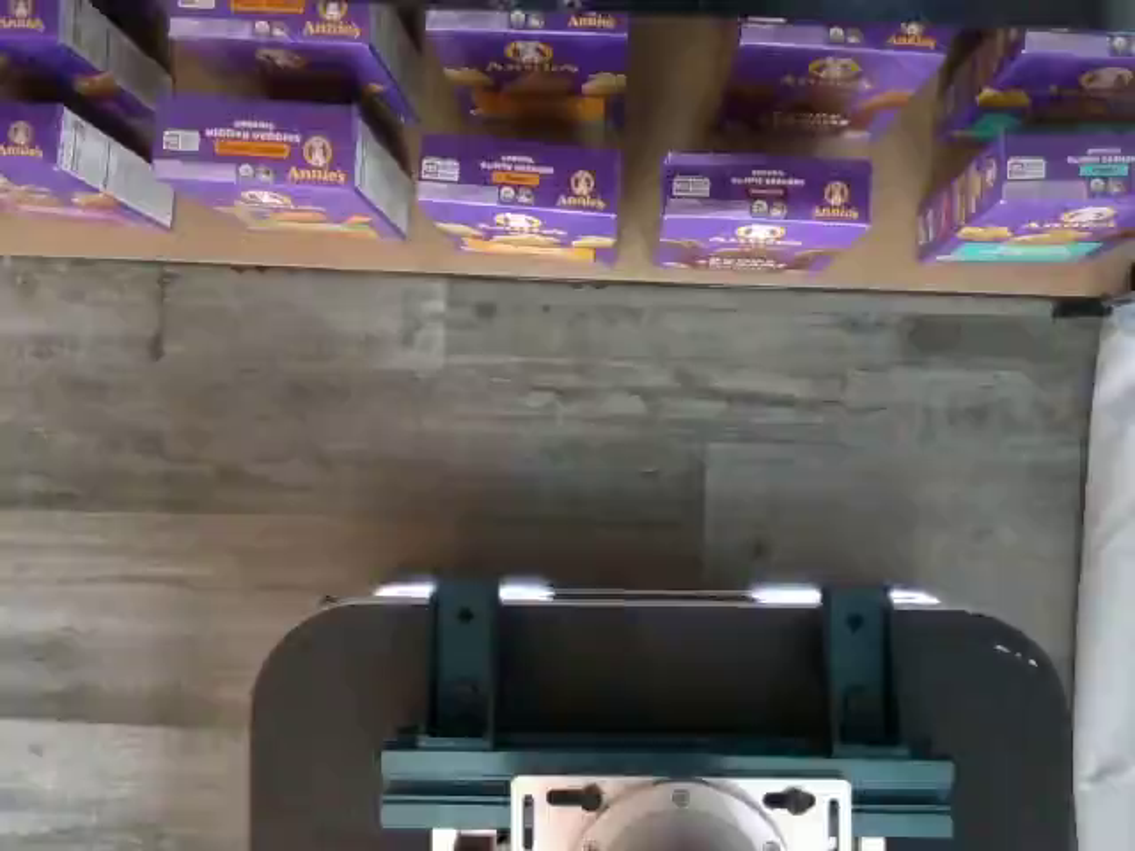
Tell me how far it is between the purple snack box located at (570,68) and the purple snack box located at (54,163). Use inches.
14.5

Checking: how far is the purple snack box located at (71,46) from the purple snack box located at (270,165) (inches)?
7.0

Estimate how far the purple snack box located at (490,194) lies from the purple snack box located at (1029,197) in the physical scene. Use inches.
14.3

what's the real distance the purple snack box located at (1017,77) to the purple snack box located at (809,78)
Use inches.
5.8

